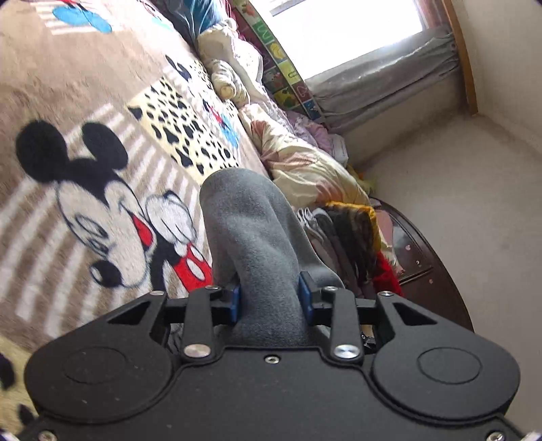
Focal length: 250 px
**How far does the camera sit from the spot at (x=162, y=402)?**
0.040 m

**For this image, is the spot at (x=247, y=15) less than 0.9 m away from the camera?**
no

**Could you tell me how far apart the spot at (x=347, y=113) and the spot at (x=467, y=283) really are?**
1.463 m

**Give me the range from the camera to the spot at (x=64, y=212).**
0.155 m

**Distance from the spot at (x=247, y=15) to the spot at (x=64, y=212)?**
1.710 m

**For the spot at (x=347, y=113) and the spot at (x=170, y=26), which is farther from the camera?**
the spot at (x=347, y=113)

